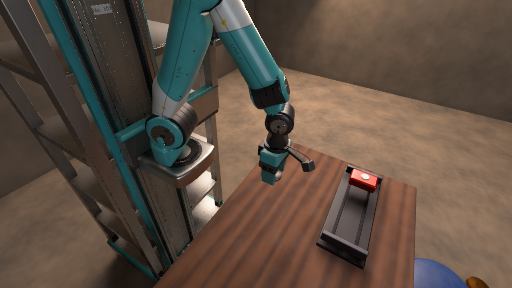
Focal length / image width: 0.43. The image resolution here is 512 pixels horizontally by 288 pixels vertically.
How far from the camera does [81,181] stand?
3.069 feet

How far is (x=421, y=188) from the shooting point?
1.85 m

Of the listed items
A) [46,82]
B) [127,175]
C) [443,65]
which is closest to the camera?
[46,82]

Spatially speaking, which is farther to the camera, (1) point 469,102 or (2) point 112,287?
(1) point 469,102

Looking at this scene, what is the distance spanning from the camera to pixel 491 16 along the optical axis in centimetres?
233.5

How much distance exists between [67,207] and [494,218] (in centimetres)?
302.9

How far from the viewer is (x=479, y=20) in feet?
7.85

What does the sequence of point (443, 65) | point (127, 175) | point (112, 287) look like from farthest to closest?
point (443, 65)
point (112, 287)
point (127, 175)

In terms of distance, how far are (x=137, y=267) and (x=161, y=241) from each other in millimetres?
308

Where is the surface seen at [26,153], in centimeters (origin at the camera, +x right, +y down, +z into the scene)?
(-166.4, 6.9, 165.8)

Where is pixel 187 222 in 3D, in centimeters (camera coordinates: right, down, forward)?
(-33.8, 38.8, 113.0)

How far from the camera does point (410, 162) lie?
2.09 metres

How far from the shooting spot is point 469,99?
2.78m

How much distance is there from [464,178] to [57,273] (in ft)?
9.80

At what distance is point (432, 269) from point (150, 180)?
134.9 cm

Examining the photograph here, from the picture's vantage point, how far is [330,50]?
3.28 metres

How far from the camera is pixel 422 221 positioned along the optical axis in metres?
1.61

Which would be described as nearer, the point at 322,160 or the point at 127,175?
the point at 127,175

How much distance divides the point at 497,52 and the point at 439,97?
2.156ft

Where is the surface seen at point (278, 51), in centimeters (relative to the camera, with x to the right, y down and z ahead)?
(36.2, -149.0, 368.4)

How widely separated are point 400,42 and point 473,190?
189.9 centimetres

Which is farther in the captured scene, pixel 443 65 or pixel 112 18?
pixel 443 65

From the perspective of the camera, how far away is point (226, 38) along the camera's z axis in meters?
0.43
